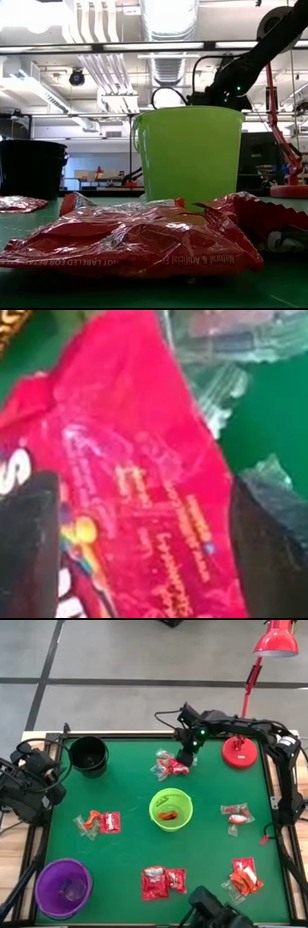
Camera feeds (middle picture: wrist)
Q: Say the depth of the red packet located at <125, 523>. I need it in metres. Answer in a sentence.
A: The range from the camera to the red packet located at <125, 523> is 0.136 metres.
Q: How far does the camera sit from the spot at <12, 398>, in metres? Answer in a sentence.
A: The distance from the camera to the spot at <12, 398> is 0.148 metres.
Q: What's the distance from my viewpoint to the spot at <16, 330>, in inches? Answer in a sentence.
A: From the lens, the spot at <16, 330> is about 5.8 inches away.
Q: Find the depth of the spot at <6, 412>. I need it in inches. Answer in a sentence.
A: The distance between the lens and the spot at <6, 412> is 5.8 inches.
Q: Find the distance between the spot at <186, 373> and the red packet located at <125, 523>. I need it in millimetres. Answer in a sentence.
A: The actual distance between the spot at <186, 373> and the red packet located at <125, 523> is close to 38 millimetres.
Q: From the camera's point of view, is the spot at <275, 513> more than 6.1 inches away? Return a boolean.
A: False
